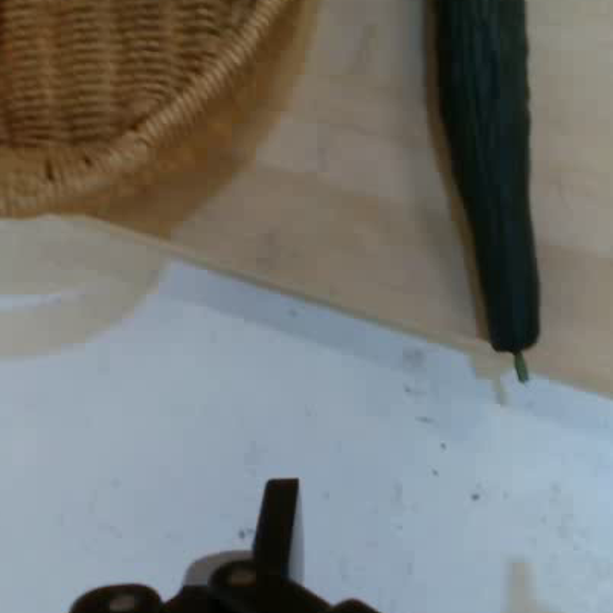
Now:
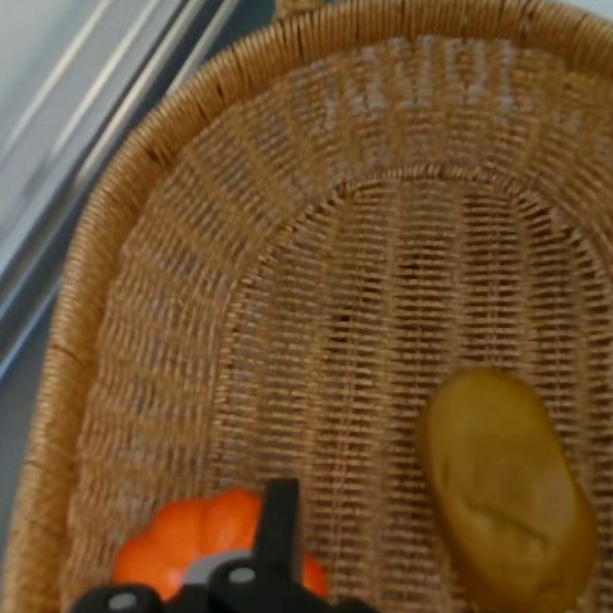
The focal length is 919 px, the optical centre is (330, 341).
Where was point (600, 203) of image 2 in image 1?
out of view
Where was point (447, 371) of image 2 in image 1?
out of view
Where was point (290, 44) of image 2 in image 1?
out of view
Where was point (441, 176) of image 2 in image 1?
out of view
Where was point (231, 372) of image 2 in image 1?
out of view
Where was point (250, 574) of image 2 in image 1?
on the gripper
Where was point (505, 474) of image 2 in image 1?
out of view
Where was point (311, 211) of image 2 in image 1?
out of view
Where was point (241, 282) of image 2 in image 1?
out of view
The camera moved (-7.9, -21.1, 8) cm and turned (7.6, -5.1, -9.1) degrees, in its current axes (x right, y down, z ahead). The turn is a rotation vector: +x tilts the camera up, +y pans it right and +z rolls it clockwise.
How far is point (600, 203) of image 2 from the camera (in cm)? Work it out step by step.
In image 1: out of view, so can't triangulate
Estimated depth ≈ 39.8 cm
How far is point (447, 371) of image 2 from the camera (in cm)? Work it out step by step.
In image 1: out of view, so can't triangulate
Estimated depth ≈ 39.4 cm
